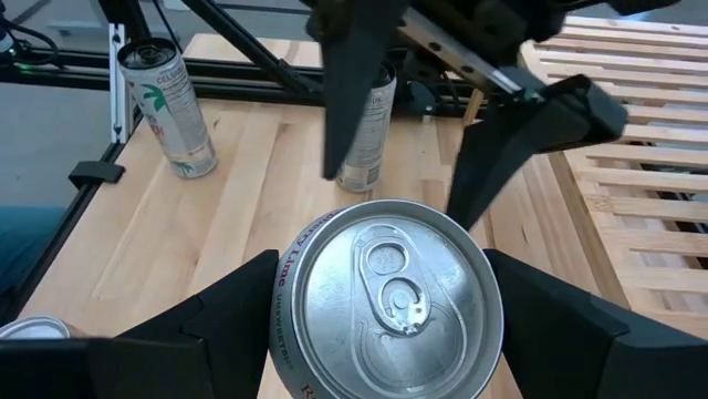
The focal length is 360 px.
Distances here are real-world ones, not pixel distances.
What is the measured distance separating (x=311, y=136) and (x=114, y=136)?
266 mm

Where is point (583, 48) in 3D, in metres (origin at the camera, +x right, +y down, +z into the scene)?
(0.240, -0.157, 0.368)

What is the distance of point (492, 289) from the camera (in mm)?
92

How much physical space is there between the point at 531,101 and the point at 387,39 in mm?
82

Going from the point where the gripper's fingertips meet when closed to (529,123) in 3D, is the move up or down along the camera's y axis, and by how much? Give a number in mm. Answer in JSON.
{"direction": "up", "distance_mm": 54}

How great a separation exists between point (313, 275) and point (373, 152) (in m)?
0.318

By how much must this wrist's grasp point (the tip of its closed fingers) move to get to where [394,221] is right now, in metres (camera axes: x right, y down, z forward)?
(0.001, -0.013, -0.012)

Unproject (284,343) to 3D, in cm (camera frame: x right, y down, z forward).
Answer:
(-1.5, 3.2, 8.1)

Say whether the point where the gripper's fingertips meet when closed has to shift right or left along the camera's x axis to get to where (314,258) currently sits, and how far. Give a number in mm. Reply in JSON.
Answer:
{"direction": "left", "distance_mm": 20}

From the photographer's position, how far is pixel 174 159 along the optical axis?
41.8cm

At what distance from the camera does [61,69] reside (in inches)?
21.52

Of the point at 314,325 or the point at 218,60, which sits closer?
the point at 314,325

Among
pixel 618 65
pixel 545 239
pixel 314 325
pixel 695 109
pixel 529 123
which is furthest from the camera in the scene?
pixel 545 239

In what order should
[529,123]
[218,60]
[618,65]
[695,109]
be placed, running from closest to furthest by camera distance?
[529,123]
[695,109]
[618,65]
[218,60]

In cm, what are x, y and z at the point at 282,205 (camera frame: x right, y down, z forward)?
(-8.4, 0.6, 43.2)

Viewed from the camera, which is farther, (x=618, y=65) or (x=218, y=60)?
(x=218, y=60)

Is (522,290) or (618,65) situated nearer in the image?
(522,290)

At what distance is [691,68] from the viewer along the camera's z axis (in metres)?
0.353

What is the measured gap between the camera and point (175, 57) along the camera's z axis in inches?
13.57

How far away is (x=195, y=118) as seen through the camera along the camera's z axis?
39.3cm

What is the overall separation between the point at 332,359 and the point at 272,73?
49.1 cm

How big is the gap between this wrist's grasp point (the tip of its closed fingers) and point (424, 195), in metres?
0.355

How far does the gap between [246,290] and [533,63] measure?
36.5 centimetres

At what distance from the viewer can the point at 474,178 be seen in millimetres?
176

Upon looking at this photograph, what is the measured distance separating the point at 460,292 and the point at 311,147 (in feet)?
1.383

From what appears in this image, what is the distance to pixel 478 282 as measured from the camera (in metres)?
0.094

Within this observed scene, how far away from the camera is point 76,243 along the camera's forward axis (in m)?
0.388
